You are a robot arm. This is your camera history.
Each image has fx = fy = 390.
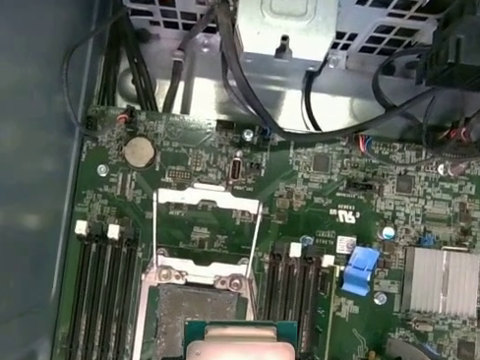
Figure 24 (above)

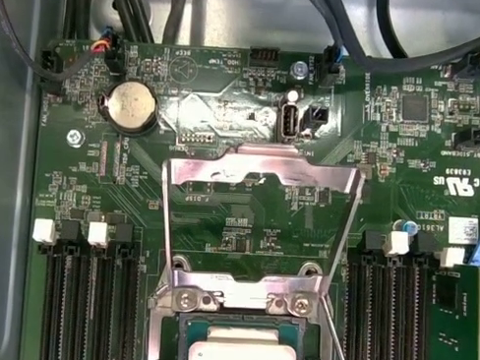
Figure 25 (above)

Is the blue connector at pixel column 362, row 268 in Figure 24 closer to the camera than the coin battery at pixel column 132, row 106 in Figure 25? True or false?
false
